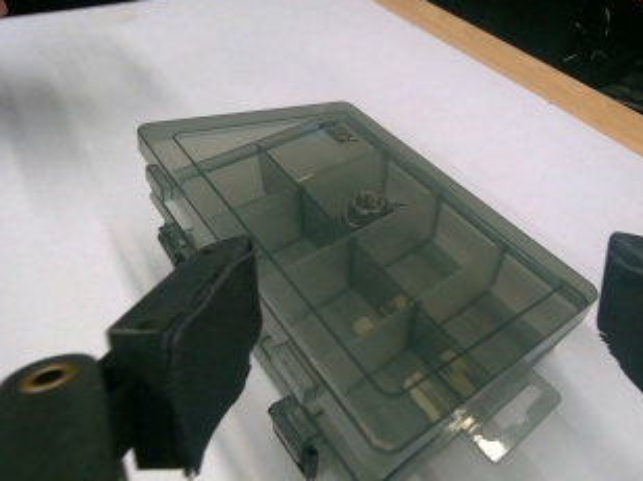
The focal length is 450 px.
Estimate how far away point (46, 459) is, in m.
0.047
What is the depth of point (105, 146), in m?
0.325
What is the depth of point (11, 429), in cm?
5.1
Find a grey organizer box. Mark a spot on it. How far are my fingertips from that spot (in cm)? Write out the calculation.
Where the fingertips would meet: pixel (425, 265), depth ≈ 11.2 cm
Grey organizer box: pixel (419, 302), depth ≈ 20.0 cm
Ahead = object depth − fingertip depth = 20.0 − 11.2 = 8.8 cm
Right of the fingertips ≈ 0.4 cm
Down from the fingertips ≈ 2.3 cm
Straight-line distance = √(ahead² + right² + down²) = √(8.8² + 0.4² + 2.3²) = 9.1 cm
